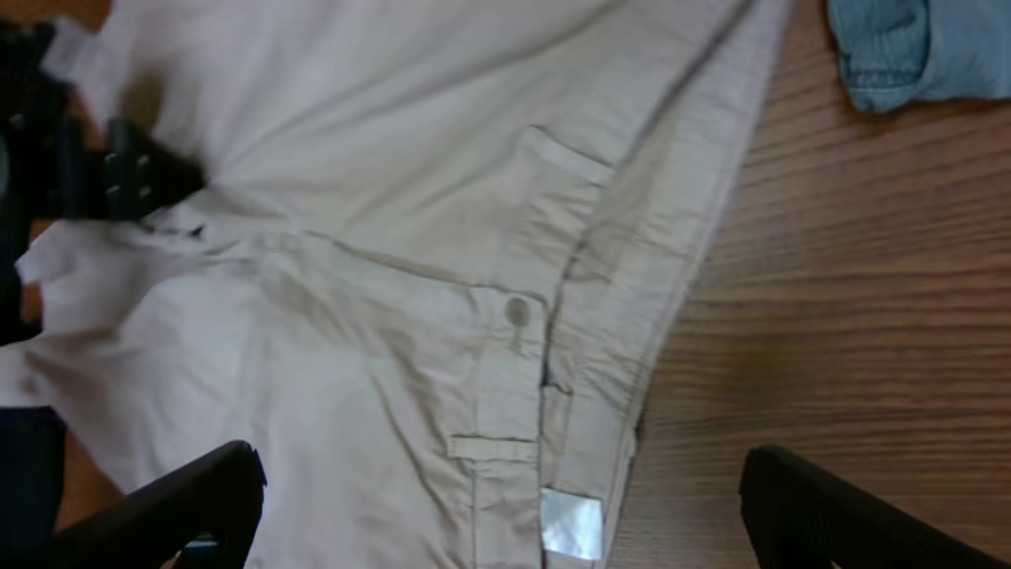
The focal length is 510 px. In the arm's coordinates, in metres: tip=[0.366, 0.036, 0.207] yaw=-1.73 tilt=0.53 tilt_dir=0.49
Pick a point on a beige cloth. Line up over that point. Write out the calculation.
Beige cloth: at (471, 152)
Where the gripper would land: (626, 338)
Error right in the image ≈ -0.099 m
Error up in the image ≈ 0.115 m
Image right, in the arm's axes = (cos(yaw), sin(yaw)) = (cos(-1.73), sin(-1.73)) = (-0.159, -0.987)
Image up, in the arm's axes = (-sin(yaw), cos(yaw)) = (0.987, -0.159)
Move = error right · image right + error up · image up = -0.099 · (-0.159, -0.987) + 0.115 · (0.987, -0.159) = (0.129, 0.079) m
Goal = tip + move = (0.366, 0.036) + (0.129, 0.079) = (0.495, 0.115) m
Distance to move = √(0.129² + 0.079²) = 0.151 m
Lined up before the move (within 0.02 m)? 0.151 ≥ 0.02, so no
